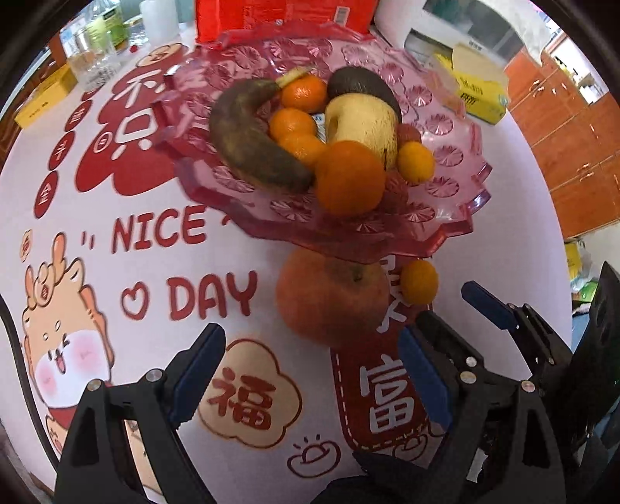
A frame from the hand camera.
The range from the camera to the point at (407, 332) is 4 inches.
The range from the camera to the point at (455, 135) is 7 inches.
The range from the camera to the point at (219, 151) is 5 inches.
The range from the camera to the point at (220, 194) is 4 inches.
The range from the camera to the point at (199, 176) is 4 inches.
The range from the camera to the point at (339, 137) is 6 inches.
